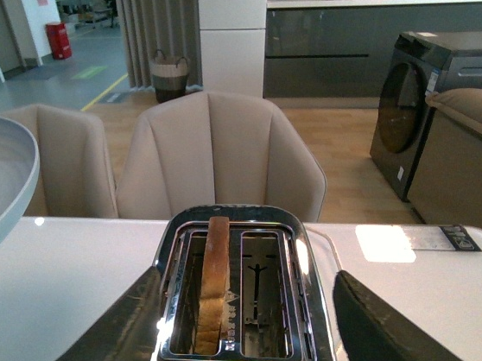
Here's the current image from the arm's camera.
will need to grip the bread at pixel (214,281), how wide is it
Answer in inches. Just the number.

0.7

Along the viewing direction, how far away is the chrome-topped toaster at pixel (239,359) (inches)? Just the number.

9.5

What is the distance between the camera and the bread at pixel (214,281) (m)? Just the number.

0.266

